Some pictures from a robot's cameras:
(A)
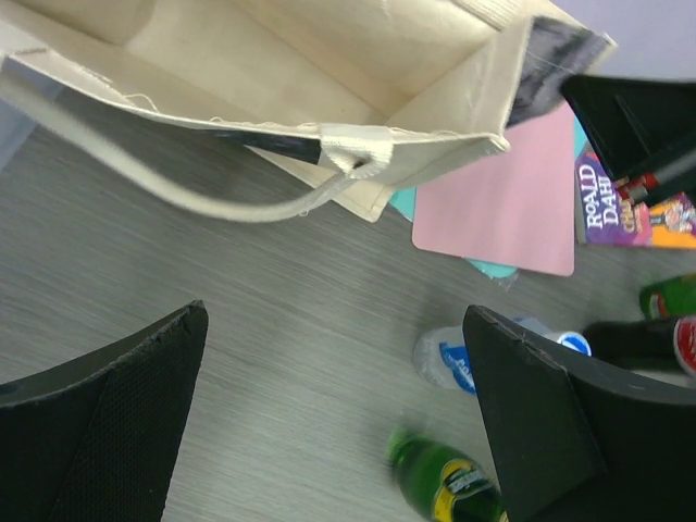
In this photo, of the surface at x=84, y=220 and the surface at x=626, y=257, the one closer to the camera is the surface at x=84, y=220.
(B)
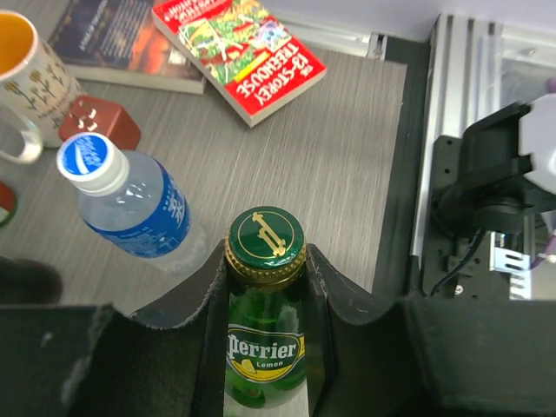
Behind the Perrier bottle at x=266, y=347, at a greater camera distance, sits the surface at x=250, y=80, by 10 inches.
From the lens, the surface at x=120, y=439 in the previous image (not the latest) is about 4 inches away.
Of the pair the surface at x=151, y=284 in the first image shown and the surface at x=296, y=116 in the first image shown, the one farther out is the surface at x=296, y=116 in the first image shown.
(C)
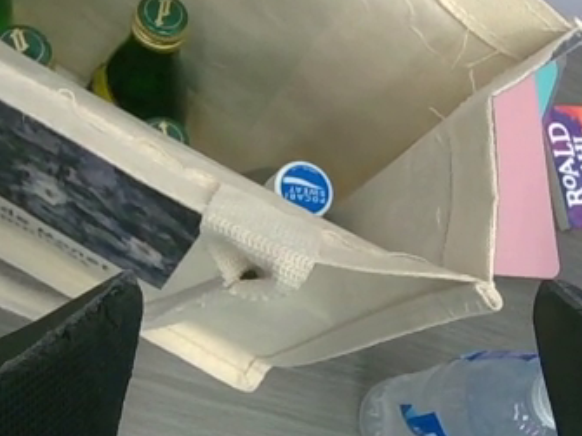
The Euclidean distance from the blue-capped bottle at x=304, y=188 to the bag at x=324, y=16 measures 3 inches.
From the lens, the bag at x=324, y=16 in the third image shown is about 13 inches away.
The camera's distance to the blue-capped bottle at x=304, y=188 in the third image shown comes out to 13 inches.
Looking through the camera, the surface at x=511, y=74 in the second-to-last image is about 18 inches away.
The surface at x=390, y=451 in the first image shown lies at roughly 17 inches from the camera.
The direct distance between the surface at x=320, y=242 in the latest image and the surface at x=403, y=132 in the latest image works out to 7 inches.
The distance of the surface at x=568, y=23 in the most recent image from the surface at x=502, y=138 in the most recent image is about 14 inches.
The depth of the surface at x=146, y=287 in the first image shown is 17 inches.
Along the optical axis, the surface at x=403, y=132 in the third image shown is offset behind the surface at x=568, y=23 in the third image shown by 4 inches.
